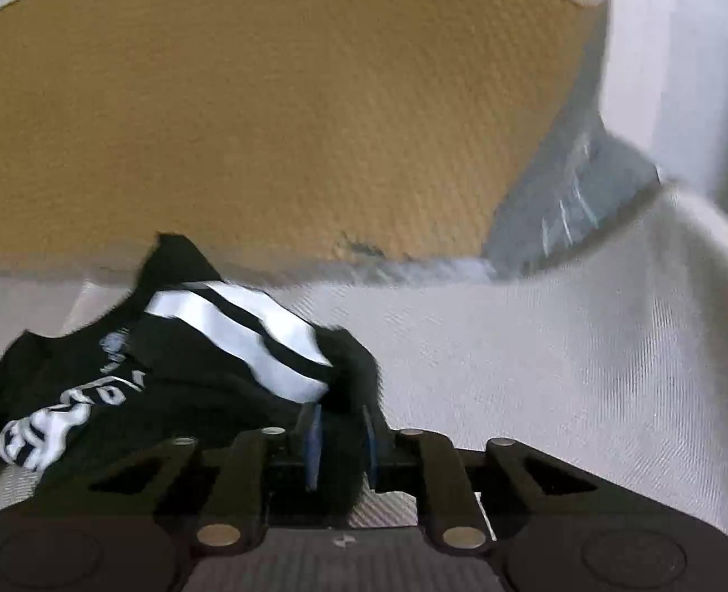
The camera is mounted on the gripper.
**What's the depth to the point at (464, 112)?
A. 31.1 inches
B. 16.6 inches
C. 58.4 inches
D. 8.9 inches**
B

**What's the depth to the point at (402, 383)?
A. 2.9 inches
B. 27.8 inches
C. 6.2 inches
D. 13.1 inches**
D

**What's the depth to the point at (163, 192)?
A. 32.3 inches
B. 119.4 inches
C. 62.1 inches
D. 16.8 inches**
D

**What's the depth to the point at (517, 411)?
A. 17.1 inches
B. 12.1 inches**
B

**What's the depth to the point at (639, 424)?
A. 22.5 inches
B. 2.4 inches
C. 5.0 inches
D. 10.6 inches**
D

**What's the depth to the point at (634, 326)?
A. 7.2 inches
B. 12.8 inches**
B

